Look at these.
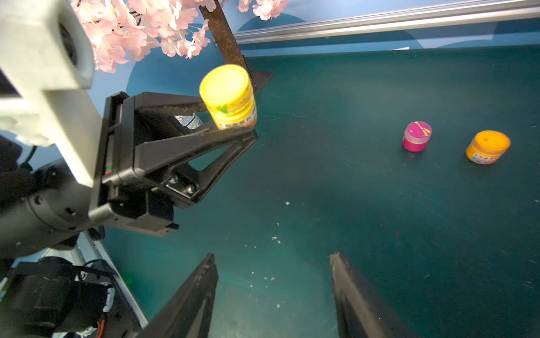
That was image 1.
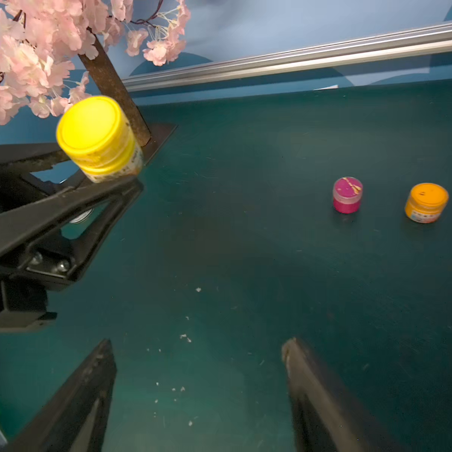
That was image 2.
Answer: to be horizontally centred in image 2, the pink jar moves left.
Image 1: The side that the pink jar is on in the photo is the right.
